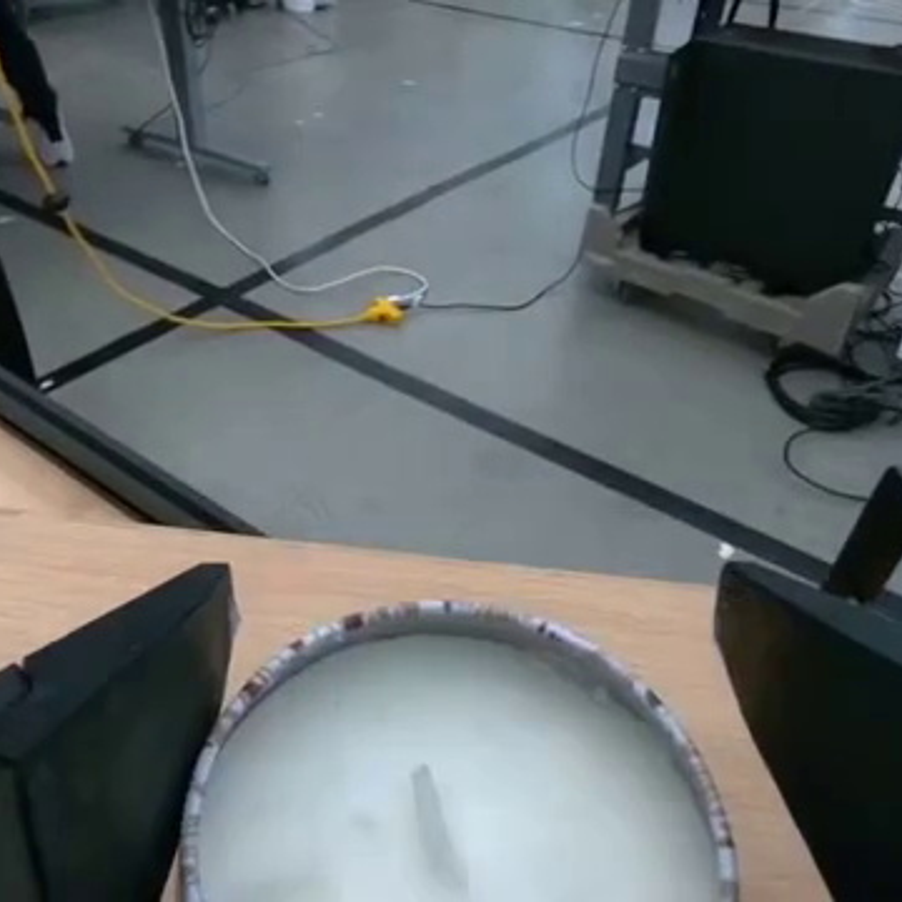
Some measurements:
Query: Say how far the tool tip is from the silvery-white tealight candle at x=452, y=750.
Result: 22 mm
